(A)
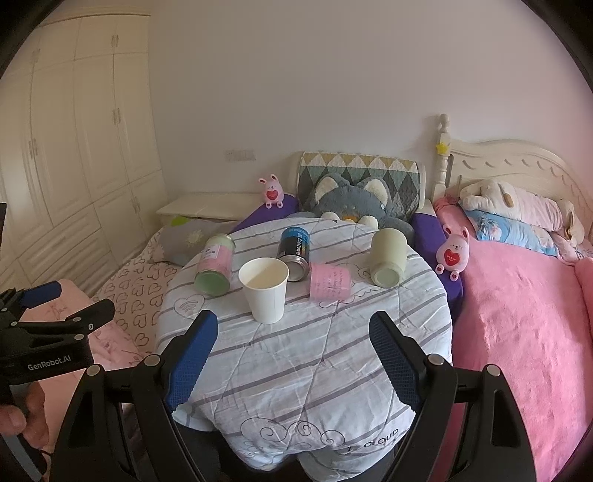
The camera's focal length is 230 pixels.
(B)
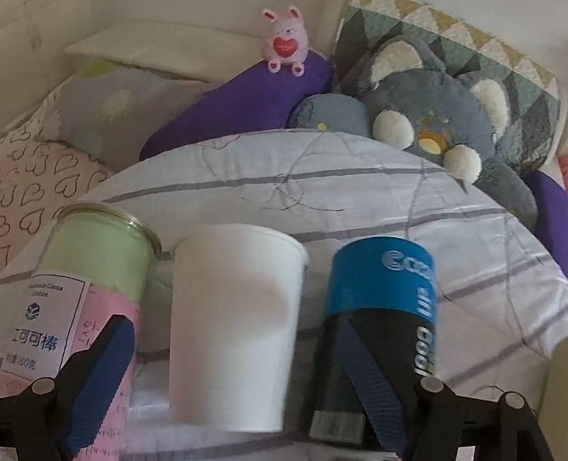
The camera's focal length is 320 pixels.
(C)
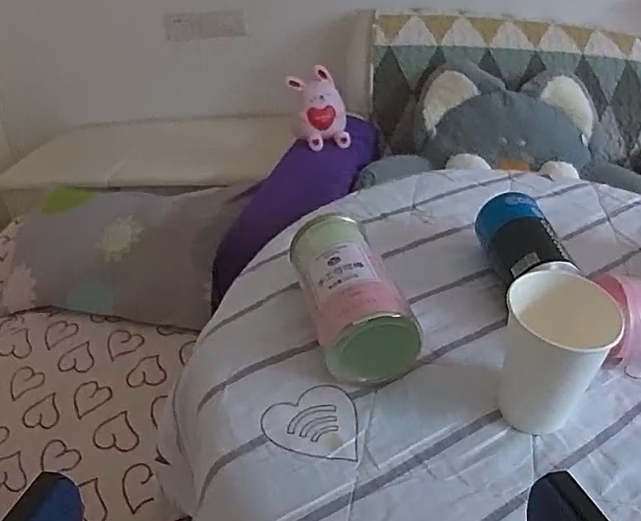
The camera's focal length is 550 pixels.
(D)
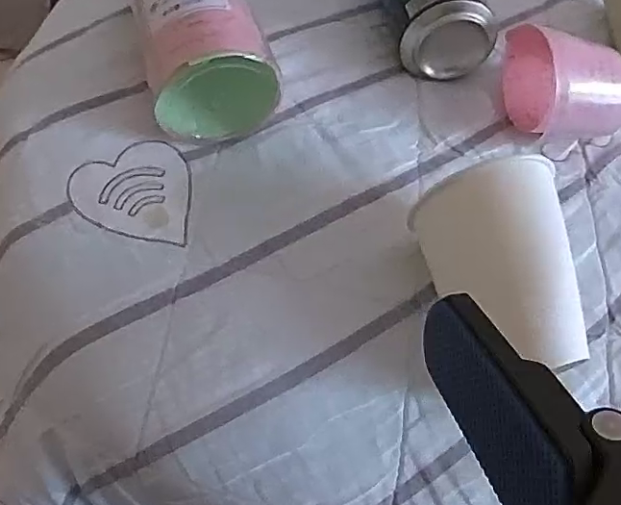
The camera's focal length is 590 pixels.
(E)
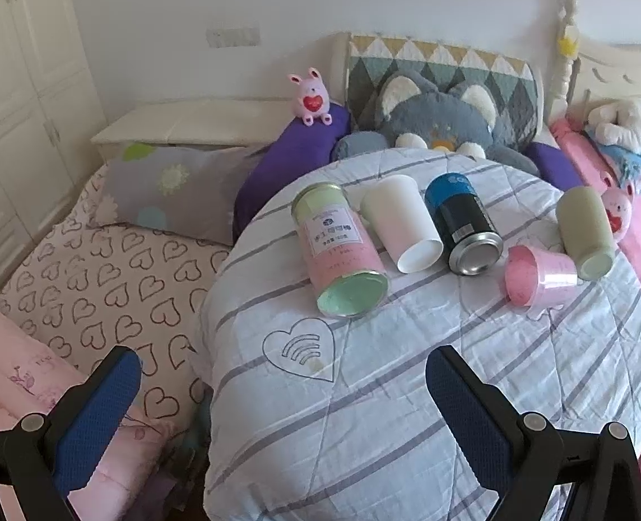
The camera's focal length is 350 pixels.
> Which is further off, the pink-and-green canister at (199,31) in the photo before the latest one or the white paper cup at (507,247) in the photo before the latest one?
The pink-and-green canister.
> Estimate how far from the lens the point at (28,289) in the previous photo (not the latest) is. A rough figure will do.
26 centimetres.
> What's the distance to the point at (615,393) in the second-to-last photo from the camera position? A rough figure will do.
26 centimetres.
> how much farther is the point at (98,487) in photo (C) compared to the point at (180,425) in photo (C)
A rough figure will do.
38 centimetres.
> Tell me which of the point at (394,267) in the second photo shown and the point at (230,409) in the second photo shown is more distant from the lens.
The point at (394,267) in the second photo shown.
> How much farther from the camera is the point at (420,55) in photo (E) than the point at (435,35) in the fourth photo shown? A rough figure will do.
63 centimetres.
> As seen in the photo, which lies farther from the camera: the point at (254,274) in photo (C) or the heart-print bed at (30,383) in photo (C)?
The heart-print bed at (30,383) in photo (C).
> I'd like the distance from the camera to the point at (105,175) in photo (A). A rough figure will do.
129 centimetres.
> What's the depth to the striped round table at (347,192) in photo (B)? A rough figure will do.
26 centimetres.
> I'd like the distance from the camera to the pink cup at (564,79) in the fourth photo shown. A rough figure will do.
29 centimetres.
